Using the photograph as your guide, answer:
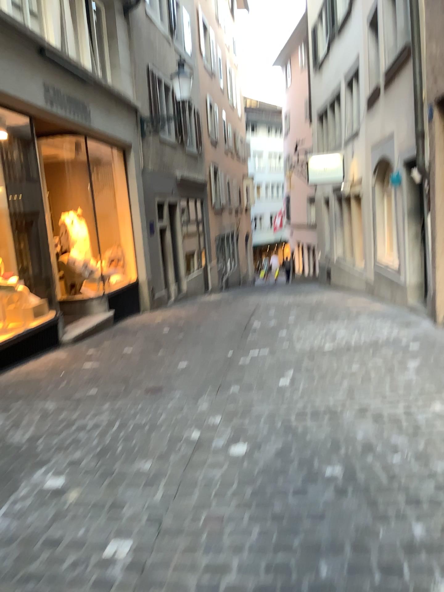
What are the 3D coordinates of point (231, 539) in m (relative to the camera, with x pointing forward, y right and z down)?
(2.22, 0.05, 1.12)

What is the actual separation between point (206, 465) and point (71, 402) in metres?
1.68

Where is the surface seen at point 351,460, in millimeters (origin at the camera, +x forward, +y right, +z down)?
(2891, 766, 1001)

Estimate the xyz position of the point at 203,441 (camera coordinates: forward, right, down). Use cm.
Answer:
(334, -12, 103)

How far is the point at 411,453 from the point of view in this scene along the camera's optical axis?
115 inches

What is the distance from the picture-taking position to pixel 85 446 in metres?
3.32

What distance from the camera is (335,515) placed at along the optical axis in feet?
7.67

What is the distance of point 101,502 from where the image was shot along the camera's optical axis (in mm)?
2594

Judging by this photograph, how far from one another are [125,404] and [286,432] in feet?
4.72

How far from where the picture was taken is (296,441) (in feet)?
10.6

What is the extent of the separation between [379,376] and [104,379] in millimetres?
2592

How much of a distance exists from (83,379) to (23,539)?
2577 millimetres

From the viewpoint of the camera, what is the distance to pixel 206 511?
2.47 meters

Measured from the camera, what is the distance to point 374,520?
227 centimetres

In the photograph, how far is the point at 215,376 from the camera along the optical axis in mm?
4812

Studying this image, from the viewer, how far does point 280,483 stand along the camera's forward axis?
8.84 feet

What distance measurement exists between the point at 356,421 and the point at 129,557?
6.33ft
